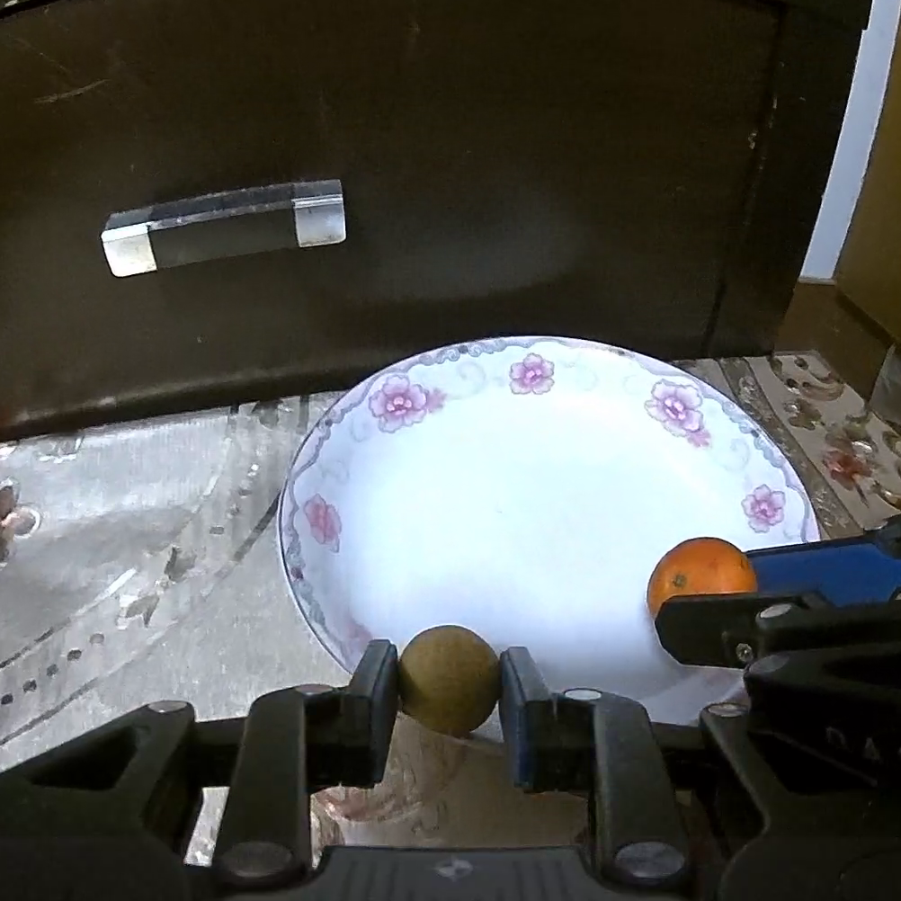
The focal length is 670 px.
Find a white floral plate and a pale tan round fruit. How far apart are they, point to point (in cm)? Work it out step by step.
White floral plate: at (508, 491), depth ≈ 25.1 cm
Pale tan round fruit: at (448, 665), depth ≈ 13.9 cm
Difference across the image ≈ 4.5 cm
Depth difference = 25.1 − 13.9 = 11.2 cm
Straight-line distance = √(difference across the image² + depth difference²) = √(4.5² + 11.2²) = 12.1 cm
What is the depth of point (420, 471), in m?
0.253
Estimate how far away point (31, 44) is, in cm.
15.3
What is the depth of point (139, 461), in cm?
26.0
